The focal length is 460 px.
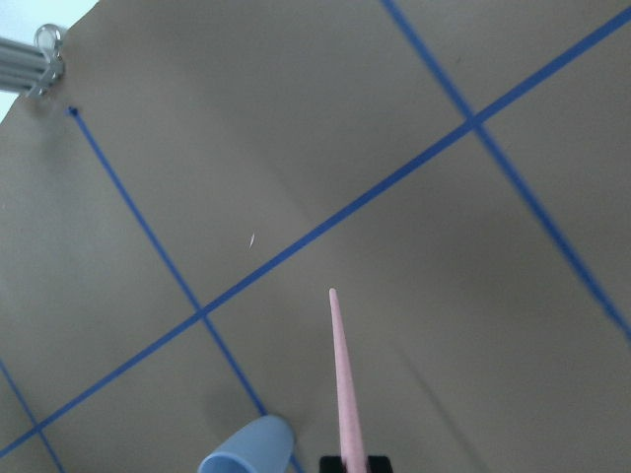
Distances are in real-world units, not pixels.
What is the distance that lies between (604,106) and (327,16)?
0.860 feet

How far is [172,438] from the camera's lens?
1.932 ft

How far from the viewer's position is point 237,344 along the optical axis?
1.751 feet

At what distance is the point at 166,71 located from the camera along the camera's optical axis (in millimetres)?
514

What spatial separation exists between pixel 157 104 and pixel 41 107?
184 millimetres

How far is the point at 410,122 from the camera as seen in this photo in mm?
432

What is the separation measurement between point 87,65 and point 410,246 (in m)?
0.441

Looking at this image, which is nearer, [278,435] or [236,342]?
[278,435]

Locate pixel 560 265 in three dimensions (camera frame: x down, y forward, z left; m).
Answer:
(0.027, 0.405, -0.217)

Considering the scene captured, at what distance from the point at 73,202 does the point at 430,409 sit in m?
0.496

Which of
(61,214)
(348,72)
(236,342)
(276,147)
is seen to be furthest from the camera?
(61,214)

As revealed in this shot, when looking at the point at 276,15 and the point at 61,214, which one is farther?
the point at 61,214

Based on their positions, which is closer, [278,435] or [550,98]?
[550,98]

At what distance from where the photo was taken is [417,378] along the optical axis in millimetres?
470

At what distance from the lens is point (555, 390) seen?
16.67 inches

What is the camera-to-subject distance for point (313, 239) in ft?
1.580

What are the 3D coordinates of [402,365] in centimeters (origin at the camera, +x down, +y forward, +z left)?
(13.5, 47.2, -8.9)

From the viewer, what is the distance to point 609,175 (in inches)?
15.00

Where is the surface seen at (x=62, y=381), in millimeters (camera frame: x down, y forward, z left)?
(208, 643, 359)

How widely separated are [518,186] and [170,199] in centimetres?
37.3

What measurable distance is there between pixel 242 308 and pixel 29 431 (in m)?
0.436

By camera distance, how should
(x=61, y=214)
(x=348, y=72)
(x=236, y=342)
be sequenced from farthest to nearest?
(x=61, y=214), (x=236, y=342), (x=348, y=72)

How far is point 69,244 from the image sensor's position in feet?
1.964
